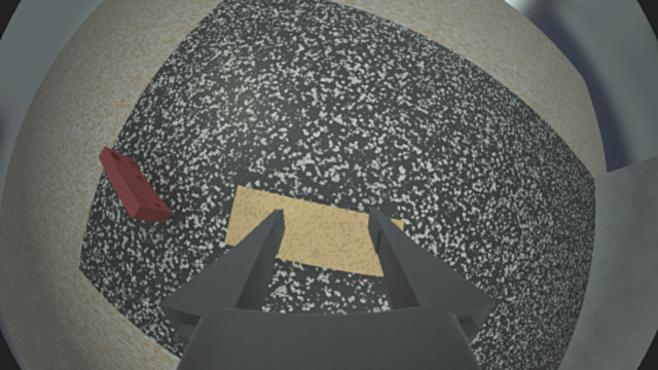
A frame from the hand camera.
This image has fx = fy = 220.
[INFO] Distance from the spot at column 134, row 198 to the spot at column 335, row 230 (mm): 305
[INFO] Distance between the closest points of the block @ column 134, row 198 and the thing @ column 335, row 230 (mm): 146
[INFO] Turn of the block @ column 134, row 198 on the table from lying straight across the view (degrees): 39
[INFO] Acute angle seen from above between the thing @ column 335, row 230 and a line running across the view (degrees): 11
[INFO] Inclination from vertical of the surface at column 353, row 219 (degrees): 90
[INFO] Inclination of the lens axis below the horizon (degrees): 77
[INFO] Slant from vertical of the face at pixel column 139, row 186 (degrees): 0
